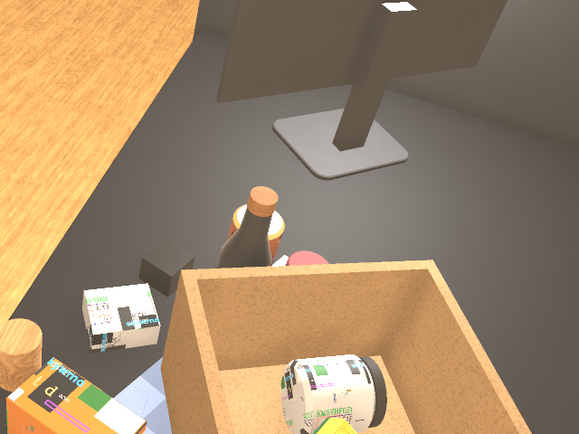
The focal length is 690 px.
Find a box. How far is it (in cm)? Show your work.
Location: (120, 317)
Edges: (85, 322), (156, 311)
Size in the image = √((156 - 85)² + (322 - 311)²) = 72 px
Physical size ≈ 8.1 cm
Distance from the camera = focal length × physical size / size in the image = 690 × 8.1 / 72 = 77.6 cm
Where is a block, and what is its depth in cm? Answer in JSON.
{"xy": [165, 266], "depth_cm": 87.9}
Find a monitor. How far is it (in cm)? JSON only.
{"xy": [347, 55], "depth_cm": 110.4}
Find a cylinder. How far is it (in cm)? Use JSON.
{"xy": [19, 352], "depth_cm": 70.6}
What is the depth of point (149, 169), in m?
1.07
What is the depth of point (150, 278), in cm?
89.3
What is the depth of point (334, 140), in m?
1.23
